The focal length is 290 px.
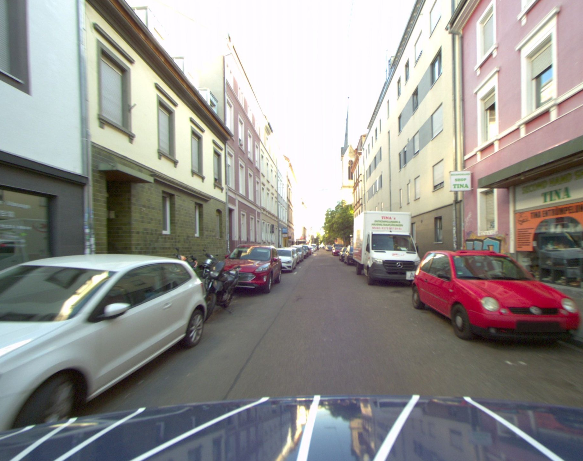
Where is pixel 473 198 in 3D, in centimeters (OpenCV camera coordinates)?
(733, -126, 1116)

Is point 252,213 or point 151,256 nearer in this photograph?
point 151,256

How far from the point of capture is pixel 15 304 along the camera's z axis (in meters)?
3.03

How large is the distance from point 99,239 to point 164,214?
3.99 m

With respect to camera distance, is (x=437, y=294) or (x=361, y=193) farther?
(x=361, y=193)

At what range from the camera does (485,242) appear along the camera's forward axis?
10088mm

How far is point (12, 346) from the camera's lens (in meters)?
2.48

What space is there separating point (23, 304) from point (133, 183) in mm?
6614

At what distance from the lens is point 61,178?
6.82 metres

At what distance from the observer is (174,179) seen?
12080mm

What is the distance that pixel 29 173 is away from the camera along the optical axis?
20.1 feet

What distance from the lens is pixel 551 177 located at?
710 cm

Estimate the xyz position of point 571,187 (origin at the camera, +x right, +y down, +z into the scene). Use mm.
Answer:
(6841, -1037, 6582)

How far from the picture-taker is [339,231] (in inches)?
2647

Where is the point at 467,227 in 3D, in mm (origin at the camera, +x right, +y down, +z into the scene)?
(7412, -142, 11639)

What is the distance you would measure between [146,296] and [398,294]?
7893 millimetres

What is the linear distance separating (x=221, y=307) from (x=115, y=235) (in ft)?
14.7

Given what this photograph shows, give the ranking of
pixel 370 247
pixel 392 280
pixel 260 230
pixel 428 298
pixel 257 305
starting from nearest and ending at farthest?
1. pixel 428 298
2. pixel 257 305
3. pixel 392 280
4. pixel 370 247
5. pixel 260 230

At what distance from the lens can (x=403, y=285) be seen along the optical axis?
1196 cm

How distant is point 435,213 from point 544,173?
889cm

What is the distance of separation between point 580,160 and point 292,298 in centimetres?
793

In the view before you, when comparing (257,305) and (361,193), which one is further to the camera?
(361,193)

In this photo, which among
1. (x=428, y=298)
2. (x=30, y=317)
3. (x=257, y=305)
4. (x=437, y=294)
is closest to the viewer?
(x=30, y=317)
